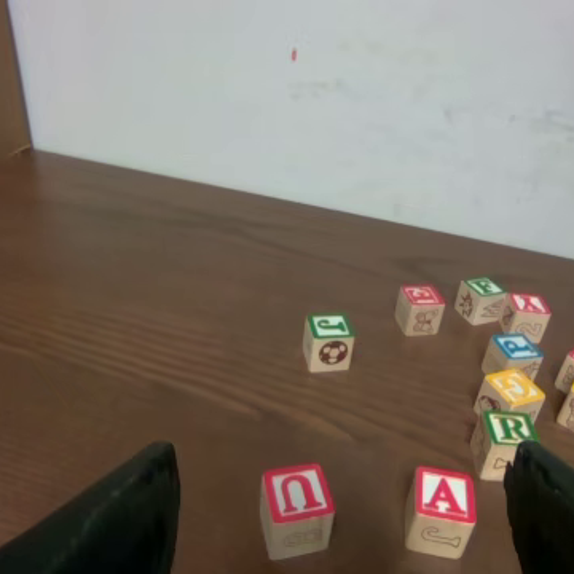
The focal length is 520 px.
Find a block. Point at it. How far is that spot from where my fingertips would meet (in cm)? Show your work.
Where the fingertips would meet: at (334, 471), depth ≈ 9.5 cm
Block: at (440, 512), depth ≈ 25.3 cm
Ahead = object depth − fingertip depth = 25.3 − 9.5 = 15.8 cm
Right of the fingertips ≈ 5.0 cm
Down from the fingertips ≈ 7.7 cm
Total distance = √(ahead² + right² + down²) = √(15.8² + 5.0² + 7.7²) = 18.3 cm
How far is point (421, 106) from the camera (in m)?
0.564
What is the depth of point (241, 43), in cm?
57.7
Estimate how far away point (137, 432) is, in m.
0.310
